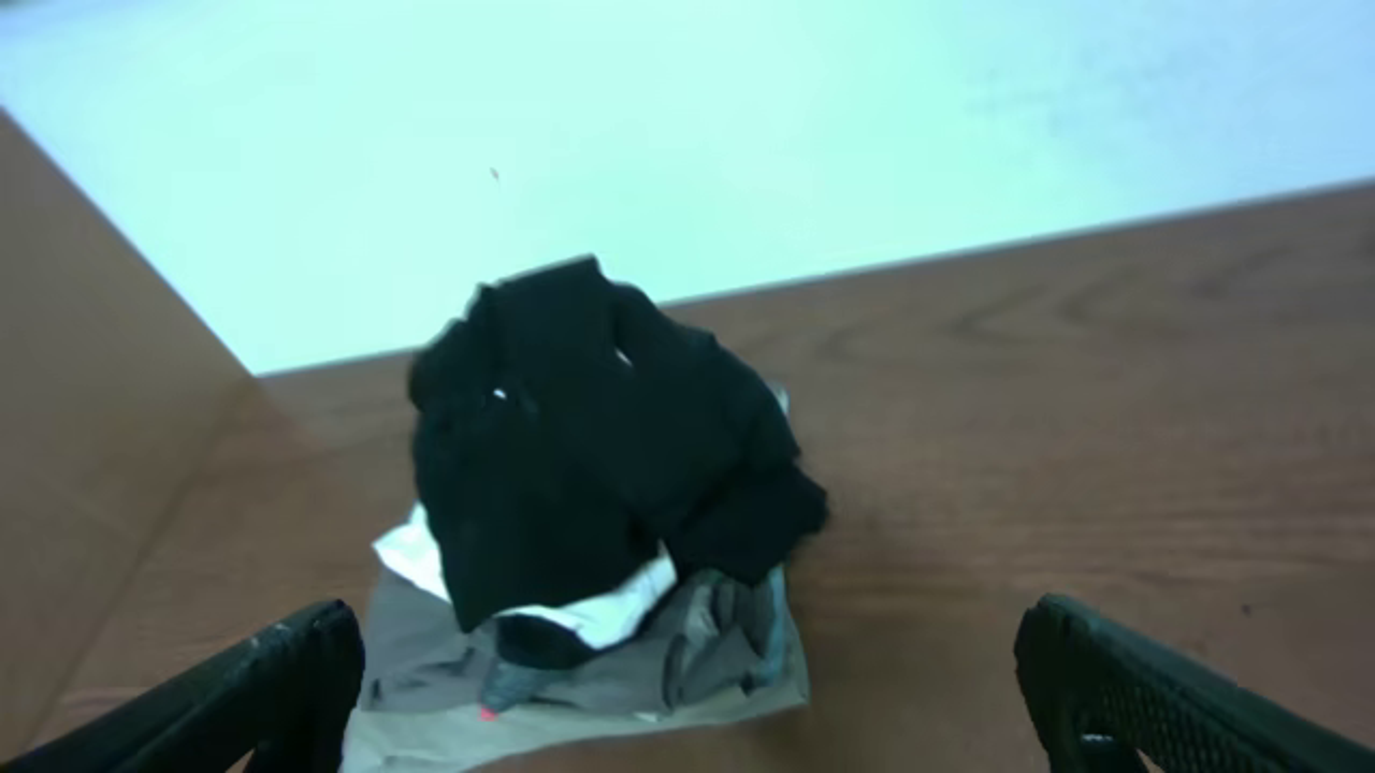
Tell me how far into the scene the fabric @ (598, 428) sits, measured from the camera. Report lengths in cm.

about 37.7 centimetres

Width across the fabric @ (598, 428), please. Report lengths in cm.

about 21.2 centimetres

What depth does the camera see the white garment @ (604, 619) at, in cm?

about 35.4 centimetres

